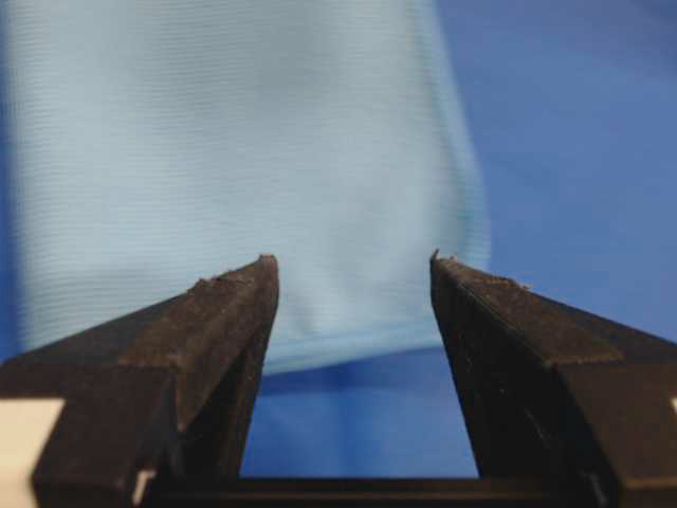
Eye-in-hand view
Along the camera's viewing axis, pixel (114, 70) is 9 inches out.
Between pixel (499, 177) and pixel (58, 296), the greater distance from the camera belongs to pixel (499, 177).
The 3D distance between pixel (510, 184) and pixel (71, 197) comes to 6 inches.
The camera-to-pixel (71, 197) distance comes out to 8 inches.
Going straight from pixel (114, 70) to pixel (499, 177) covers 5 inches.
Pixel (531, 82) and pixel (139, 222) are 6 inches apart.
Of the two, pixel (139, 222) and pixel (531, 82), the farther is pixel (531, 82).
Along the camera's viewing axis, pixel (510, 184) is 9 inches out.
